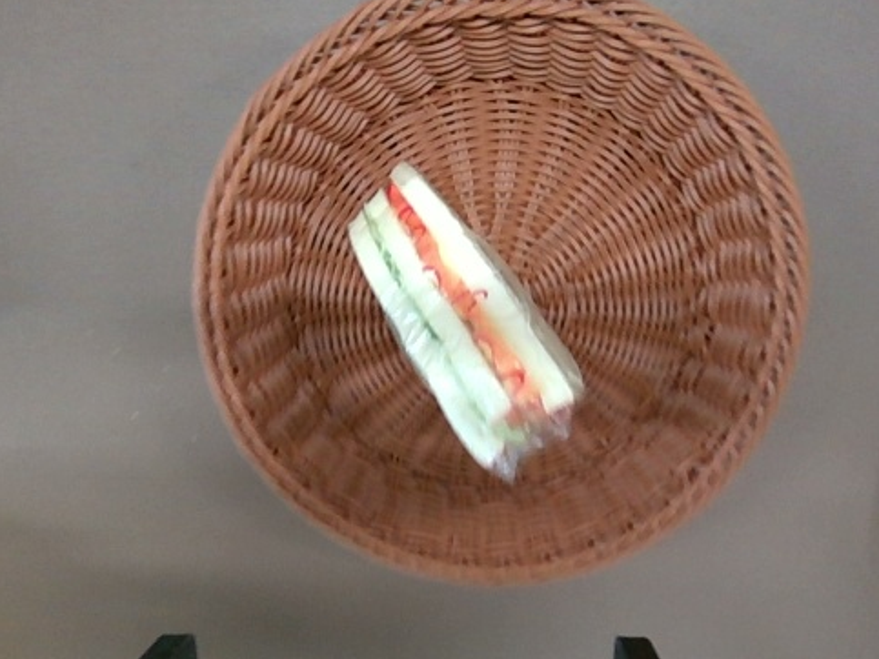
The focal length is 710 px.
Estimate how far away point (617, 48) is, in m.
0.307
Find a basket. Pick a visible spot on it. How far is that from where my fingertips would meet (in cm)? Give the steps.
Where the fingertips would meet: pixel (411, 647), depth ≈ 16.3 cm
Basket: pixel (313, 465), depth ≈ 38.3 cm
Ahead = object depth - fingertip depth = 38.3 - 16.3 = 22.0 cm
Right of the fingertips ≈ -6.9 cm
Down from the fingertips ≈ -2.8 cm
Distance = √(ahead² + right² + down²) = √(22.0² + (-6.9)² + (-2.8)²) = 23.2 cm
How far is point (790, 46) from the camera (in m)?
0.349
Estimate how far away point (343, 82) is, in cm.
31.3
